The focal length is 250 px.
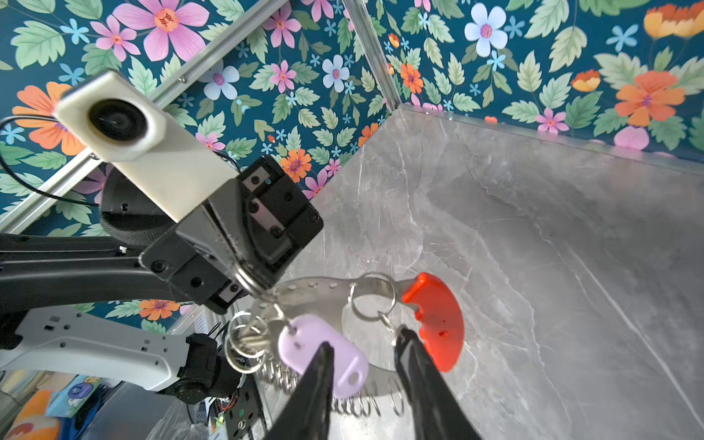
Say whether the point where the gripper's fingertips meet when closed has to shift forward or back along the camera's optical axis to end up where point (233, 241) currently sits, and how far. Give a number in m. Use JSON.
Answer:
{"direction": "forward", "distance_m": 0.024}

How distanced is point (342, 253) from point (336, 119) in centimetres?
41.5

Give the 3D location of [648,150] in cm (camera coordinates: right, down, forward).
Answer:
(45.8, -9.5, 40.4)

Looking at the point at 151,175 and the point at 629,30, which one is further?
the point at 629,30

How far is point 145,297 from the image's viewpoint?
24.5 centimetres

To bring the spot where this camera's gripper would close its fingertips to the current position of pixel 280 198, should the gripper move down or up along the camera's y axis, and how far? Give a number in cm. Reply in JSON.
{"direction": "up", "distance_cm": 6.0}

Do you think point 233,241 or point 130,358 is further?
point 130,358

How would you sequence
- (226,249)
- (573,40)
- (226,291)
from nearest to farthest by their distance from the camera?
(226,249), (226,291), (573,40)

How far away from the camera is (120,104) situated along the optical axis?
12.6cm

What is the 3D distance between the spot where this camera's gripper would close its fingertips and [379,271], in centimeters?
40.7

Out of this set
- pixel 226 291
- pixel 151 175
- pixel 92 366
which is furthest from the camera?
pixel 92 366

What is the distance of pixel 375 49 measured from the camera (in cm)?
71.9

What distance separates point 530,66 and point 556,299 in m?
0.383

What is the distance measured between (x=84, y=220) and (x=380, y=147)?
2.277ft

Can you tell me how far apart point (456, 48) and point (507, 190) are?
0.314m

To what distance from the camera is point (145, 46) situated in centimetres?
47.6

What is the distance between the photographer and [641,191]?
14.45 inches

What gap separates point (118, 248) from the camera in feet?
0.712

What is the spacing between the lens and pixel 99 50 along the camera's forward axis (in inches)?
17.56

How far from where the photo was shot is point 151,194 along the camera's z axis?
149 mm

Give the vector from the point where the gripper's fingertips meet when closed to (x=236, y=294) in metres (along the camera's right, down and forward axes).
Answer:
(-0.099, 0.008, 0.092)

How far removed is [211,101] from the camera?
22.42 inches

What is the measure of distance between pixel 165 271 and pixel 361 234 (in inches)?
17.09

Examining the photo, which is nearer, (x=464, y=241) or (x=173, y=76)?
(x=464, y=241)

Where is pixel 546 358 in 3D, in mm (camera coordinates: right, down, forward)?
(226, 176, 316)

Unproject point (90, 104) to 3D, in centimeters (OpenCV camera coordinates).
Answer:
(-13.5, -4.9, 11.9)

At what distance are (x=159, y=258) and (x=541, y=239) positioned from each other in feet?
1.543
